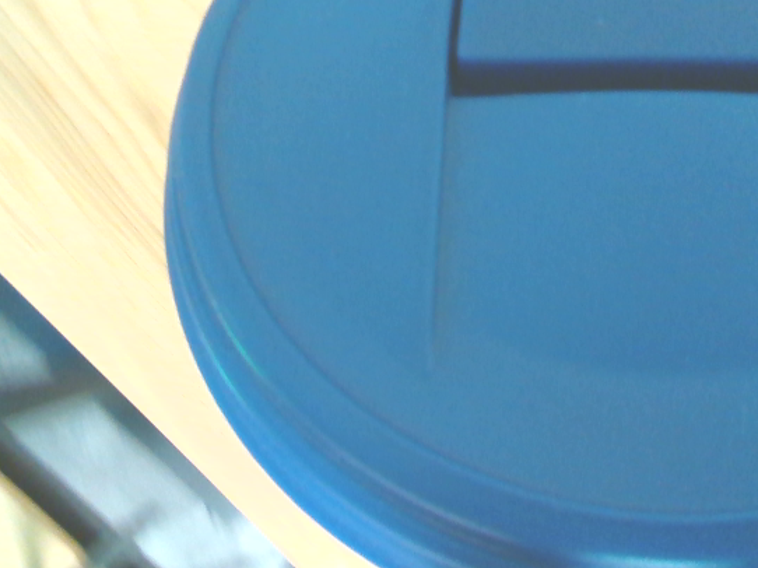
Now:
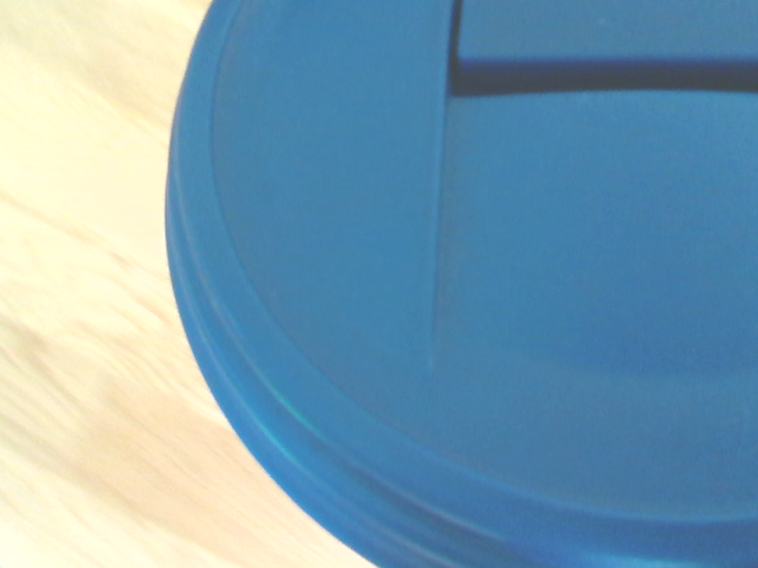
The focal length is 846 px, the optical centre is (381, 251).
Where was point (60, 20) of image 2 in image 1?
out of view
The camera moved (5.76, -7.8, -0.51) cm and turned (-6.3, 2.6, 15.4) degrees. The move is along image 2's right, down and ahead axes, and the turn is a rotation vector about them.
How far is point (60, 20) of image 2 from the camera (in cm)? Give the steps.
Same point in image 1: out of view, so can't triangulate
Depth by eye: about 36.9 cm
